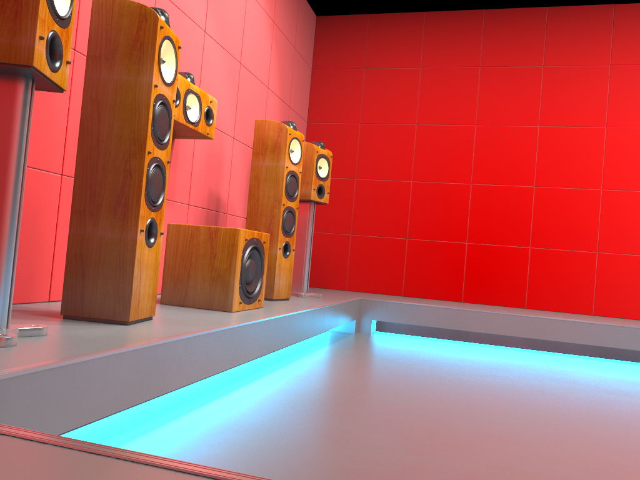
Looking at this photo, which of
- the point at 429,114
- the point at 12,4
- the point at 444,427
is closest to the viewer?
the point at 12,4

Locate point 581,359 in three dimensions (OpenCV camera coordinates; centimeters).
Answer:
(172, 79, 365)

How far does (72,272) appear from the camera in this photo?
69.0 inches

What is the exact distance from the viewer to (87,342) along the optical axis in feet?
4.56

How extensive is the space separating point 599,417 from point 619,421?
0.07m

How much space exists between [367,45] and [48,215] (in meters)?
3.61

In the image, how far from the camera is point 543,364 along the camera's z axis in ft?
10.8

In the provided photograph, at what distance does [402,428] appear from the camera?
174 centimetres

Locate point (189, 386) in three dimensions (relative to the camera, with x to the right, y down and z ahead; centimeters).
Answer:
(-48, 54, 204)

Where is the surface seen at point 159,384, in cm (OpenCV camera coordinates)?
(-43, 39, 150)

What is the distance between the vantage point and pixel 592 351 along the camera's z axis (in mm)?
3805

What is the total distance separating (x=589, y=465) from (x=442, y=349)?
200 centimetres

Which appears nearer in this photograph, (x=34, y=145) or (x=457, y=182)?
(x=34, y=145)

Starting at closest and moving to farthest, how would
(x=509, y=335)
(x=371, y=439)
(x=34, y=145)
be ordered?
(x=371, y=439) < (x=34, y=145) < (x=509, y=335)

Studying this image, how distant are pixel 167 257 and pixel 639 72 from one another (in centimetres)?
398

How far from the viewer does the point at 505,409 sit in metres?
2.10

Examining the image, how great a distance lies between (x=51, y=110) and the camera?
6.91 ft

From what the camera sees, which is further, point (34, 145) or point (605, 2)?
point (605, 2)

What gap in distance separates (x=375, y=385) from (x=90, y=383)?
135 centimetres

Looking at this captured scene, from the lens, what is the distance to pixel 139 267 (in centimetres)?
176

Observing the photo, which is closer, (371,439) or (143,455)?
(143,455)

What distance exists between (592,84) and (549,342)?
2.13 meters

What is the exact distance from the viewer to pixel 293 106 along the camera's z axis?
4708 mm
